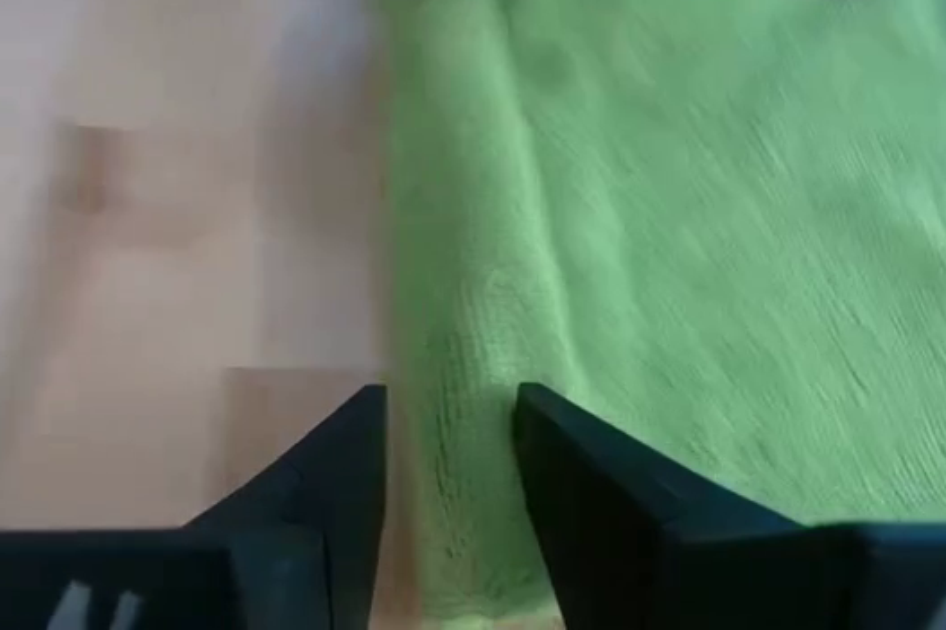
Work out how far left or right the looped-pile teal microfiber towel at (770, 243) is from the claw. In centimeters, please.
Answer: 9.0 cm to the right.
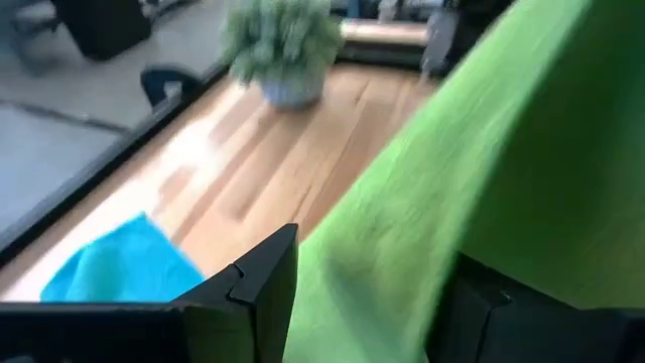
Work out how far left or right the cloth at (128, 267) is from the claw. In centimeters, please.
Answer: 18.2 cm to the left.
